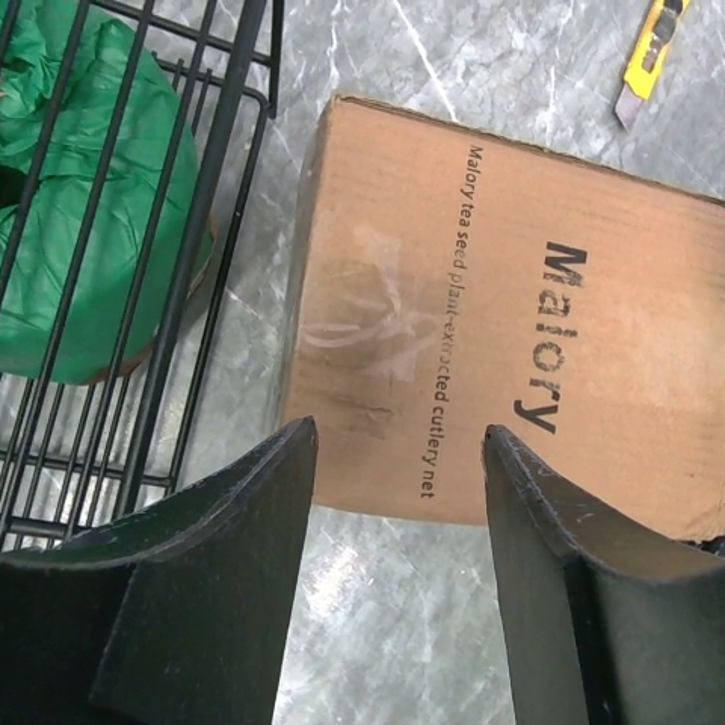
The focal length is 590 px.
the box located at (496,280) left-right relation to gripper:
right
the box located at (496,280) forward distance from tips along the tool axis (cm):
11.1
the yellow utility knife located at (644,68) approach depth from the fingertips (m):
0.338
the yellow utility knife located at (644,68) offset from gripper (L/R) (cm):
right: 15.5
